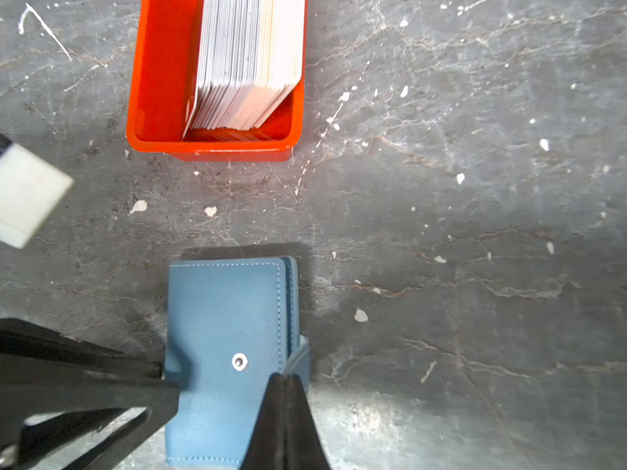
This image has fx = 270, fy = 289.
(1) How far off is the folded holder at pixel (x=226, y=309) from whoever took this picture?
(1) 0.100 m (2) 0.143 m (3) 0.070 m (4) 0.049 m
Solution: (2) 0.143 m
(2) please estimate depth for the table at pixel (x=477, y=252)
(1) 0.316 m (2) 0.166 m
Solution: (2) 0.166 m
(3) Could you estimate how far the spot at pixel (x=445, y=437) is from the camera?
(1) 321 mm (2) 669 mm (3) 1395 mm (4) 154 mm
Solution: (4) 154 mm
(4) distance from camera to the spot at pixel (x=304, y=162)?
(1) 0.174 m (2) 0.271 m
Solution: (1) 0.174 m
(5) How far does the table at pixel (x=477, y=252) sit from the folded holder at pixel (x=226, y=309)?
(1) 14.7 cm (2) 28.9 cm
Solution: (1) 14.7 cm
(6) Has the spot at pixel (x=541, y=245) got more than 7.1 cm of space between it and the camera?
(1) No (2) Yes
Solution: (2) Yes
